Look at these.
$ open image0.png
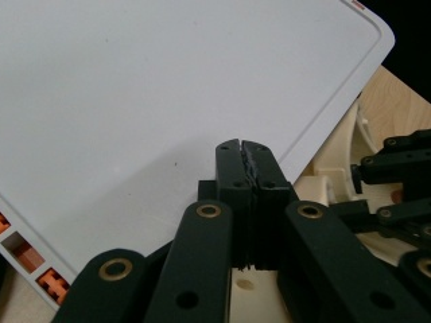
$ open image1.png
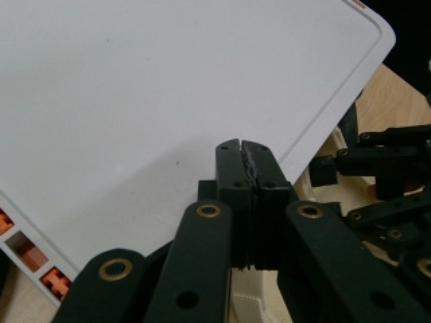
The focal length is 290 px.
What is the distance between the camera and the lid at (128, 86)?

about 0.122m

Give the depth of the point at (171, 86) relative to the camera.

about 0.128m

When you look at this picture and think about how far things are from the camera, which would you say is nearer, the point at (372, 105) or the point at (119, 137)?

the point at (119, 137)

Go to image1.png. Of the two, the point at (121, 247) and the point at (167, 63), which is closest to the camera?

the point at (121, 247)

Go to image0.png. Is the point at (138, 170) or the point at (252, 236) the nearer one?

the point at (252, 236)

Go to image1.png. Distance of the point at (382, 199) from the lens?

about 0.210m

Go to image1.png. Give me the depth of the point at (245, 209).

about 0.077m

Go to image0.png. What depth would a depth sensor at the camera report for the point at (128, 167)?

about 0.106m

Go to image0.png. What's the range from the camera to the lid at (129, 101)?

about 0.119m

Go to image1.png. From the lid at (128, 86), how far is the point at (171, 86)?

about 0.018m

